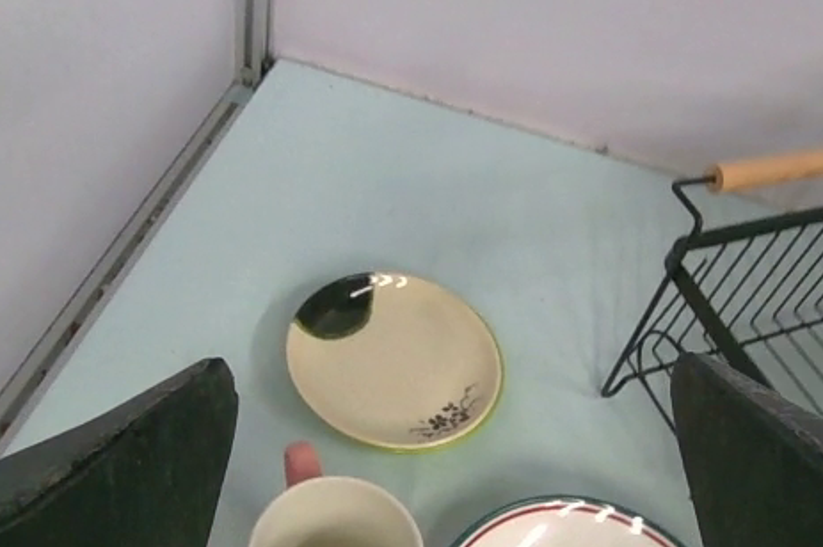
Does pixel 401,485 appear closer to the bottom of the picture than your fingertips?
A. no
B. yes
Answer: B. yes
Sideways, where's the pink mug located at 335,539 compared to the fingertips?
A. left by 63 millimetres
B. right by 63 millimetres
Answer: A. left by 63 millimetres
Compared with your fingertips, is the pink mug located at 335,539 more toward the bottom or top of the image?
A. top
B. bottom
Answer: B. bottom
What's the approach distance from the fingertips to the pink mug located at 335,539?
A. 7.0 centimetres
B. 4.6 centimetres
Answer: A. 7.0 centimetres
